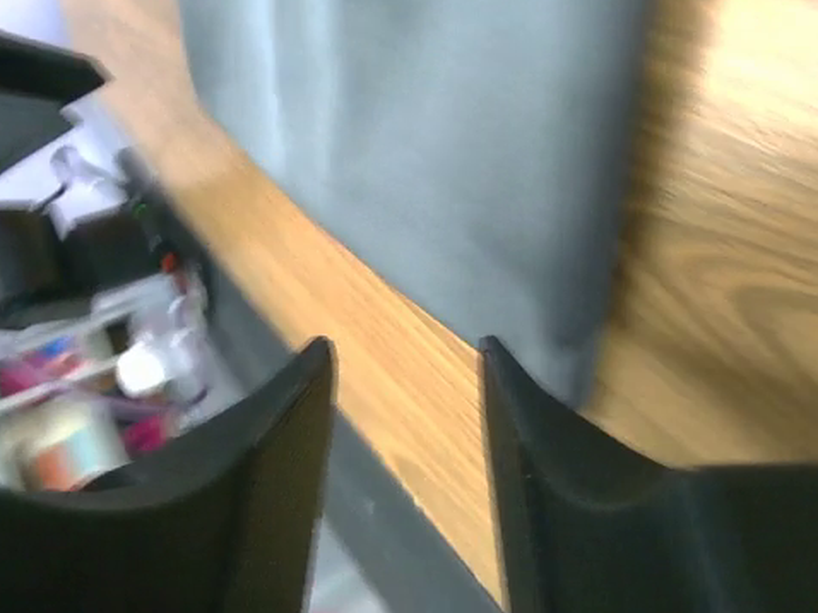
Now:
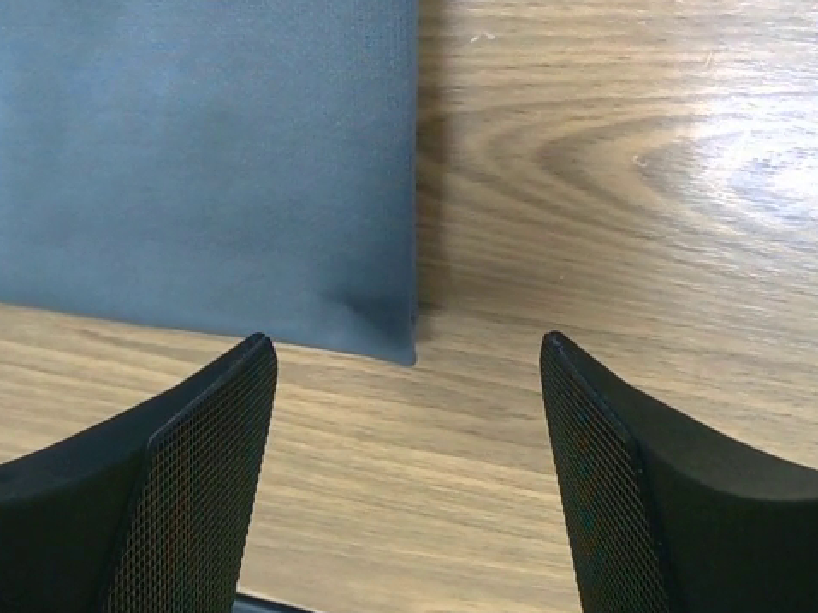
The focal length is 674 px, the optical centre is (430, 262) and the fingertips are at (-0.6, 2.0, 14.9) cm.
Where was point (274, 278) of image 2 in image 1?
[480, 290]
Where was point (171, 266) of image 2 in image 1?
[414, 252]
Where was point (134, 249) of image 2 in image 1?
[394, 228]
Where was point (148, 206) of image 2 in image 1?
[409, 199]
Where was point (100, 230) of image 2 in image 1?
[377, 205]
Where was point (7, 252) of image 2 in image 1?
[326, 198]
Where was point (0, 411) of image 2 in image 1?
[326, 299]
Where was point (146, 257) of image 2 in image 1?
[401, 238]
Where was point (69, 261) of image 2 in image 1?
[357, 219]
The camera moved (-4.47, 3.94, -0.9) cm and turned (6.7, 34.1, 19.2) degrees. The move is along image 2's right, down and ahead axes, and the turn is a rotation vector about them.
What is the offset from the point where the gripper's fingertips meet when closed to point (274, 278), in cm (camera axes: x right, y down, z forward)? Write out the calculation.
In image 1: (480, 290)
Lens distortion: small
Corrected for the turn = (480, 290) rotated by (-6.7, -34.1, -19.2) degrees = (73, 435)
Parallax in x = 73 - 274 = -201 px
Pixels from centre = 73 - 430 = -357 px
Depth = (focal length * move right - pixels from centre * move ahead) / parallax = (674 * (-4.47) - (-357) * (-0.9)) / (-201) = (-3012.78 - 321.3) / (-201) = -3334.08 / (-201) = 16.6 cm
Right of the camera = (x - centre x) * depth / focal length = (274 - 430) * 16.6 / 674 = -3.8 cm
Down from the camera = (y - centre y) * depth / focal length = (278 - 262) * 16.6 / 674 = 0.4 cm
Offset = (right, down, depth) - fingertips = (-3.8, 0.4, 16.6) - (-0.6, 2.0, 14.9) = (-3.2, -1.6, 1.7) cm
Would closing now pinch that exact spot? no
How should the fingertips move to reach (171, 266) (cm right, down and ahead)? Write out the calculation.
In image 1: (414, 252)
Lens distortion: small
Corrected for the turn = (414, 252) rotated by (-6.7, -34.1, -19.2) degrees = (-30, 425)
Parallax in x = -30 - 171 = -201 px
Pixels from centre = -30 - 430 = -460 px
Depth = (focal length * move right - pixels from centre * move ahead) / parallax = (674 * (-4.47) - (-460) * (-0.9)) / (-201) = (-3012.78 - 414) / (-201) = -3426.78 / (-201) = 17.0 cm
Right of the camera = (x - centre x) * depth / focal length = (171 - 430) * 17.0 / 674 = -6.5 cm
Down from the camera = (y - centre y) * depth / focal length = (266 - 262) * 17.0 / 674 = 0.1 cm
Offset = (right, down, depth) - fingertips = (-6.5, 0.1, 17.0) - (-0.6, 2.0, 14.9) = (-5.9, -1.9, 2.1) cm
Would closing now pinch that exact spot? no
